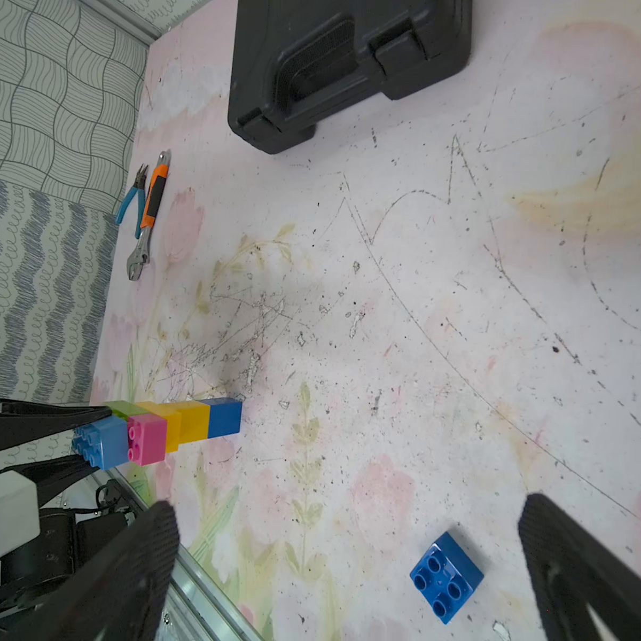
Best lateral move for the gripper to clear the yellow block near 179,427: right.
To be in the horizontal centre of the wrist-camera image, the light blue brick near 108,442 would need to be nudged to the right.
